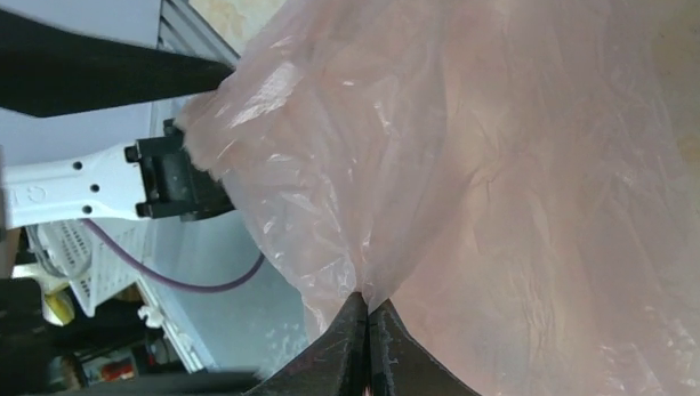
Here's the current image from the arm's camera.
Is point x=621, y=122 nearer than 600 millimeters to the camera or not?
yep
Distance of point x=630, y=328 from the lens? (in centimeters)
27.5 centimeters
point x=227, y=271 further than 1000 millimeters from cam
nope
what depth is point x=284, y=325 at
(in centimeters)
60.5 centimeters
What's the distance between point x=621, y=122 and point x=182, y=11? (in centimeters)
55.0 centimeters
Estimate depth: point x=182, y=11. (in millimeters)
641 millimeters
